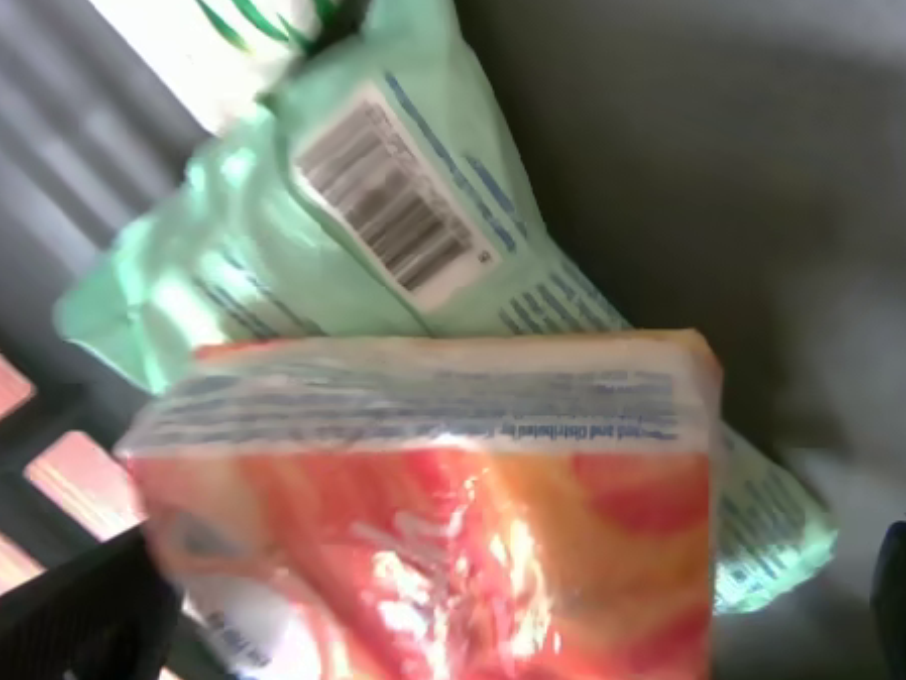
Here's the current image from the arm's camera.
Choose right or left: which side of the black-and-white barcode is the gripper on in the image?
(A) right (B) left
A

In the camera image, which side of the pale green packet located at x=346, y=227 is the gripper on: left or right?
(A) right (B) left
A

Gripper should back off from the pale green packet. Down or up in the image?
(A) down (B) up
A

